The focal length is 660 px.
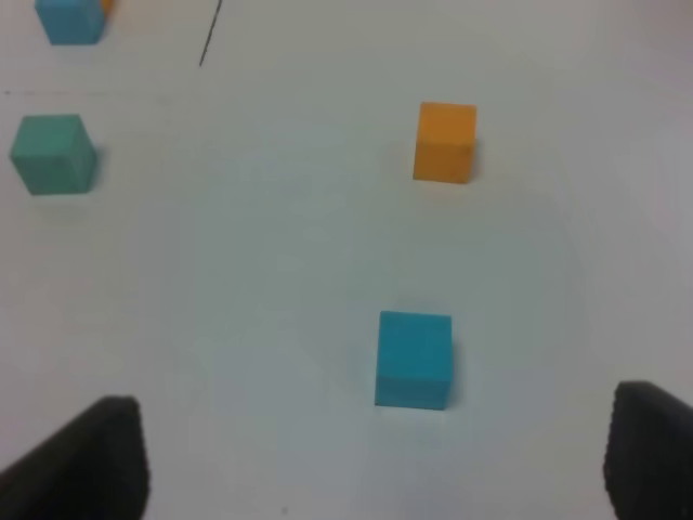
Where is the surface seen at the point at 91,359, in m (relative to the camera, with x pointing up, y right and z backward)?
(-0.060, -0.157, -0.406)

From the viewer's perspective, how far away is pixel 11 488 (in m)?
0.087

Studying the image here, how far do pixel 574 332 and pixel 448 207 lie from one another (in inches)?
4.94

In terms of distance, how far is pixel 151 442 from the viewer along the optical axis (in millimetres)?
373

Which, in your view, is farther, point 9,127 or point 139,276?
point 9,127

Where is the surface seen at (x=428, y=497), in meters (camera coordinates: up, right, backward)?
(-0.126, 0.042, -0.353)

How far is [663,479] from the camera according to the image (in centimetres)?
10.1

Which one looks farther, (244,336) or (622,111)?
(622,111)

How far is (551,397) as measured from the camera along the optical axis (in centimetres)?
38.8

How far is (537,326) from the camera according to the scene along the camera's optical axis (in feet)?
1.367

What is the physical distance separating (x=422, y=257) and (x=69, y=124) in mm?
270

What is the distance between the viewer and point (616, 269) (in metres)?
0.443

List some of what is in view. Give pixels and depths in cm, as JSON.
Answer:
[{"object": "orange block", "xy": [445, 143], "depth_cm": 46.2}, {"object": "blue block", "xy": [414, 361], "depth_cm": 36.0}, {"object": "teal-green block", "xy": [52, 154], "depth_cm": 45.7}]

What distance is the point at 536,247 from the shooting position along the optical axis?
455 millimetres

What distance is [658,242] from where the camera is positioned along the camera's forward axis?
0.457 metres

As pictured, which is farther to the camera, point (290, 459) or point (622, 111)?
point (622, 111)

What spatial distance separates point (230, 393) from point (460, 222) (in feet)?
0.656

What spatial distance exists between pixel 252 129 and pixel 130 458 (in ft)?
1.457
